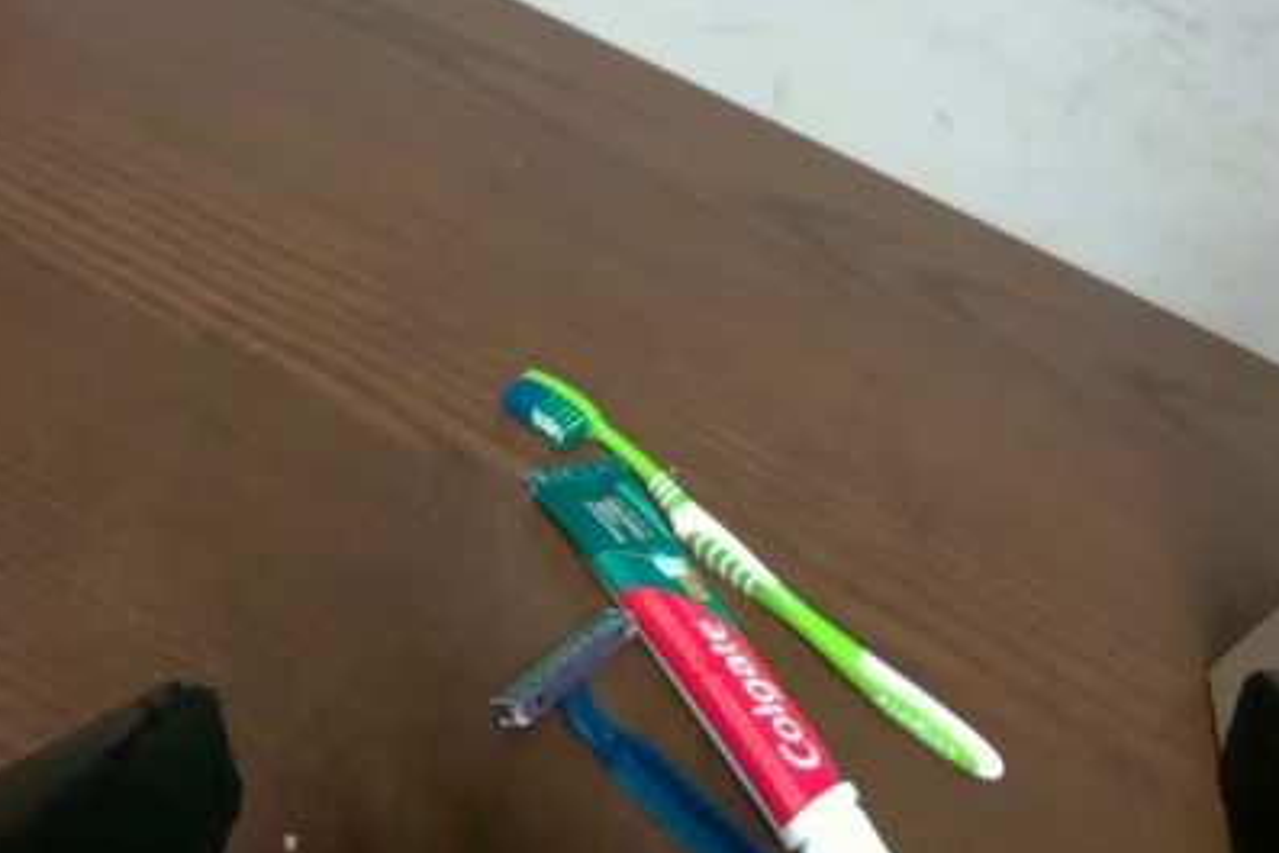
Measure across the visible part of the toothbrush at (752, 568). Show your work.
Real size ~ 18.3 cm
Endpoints: (518, 381), (1001, 767)
Size in pixels = sqrt((1001 - 518)**2 + (767 - 381)**2) = 618 px
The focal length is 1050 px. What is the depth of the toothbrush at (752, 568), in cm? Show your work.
Distance = focal length * real size / size in pixels = 1050 * 18.3 / 618 = 31.1 cm
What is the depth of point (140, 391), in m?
0.289
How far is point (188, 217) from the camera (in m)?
0.351
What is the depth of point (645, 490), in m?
0.323
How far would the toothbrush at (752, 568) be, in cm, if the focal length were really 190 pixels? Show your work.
Distance = focal length * real size / size in pixels = 190 * 18.3 / 618 = 5.6 cm
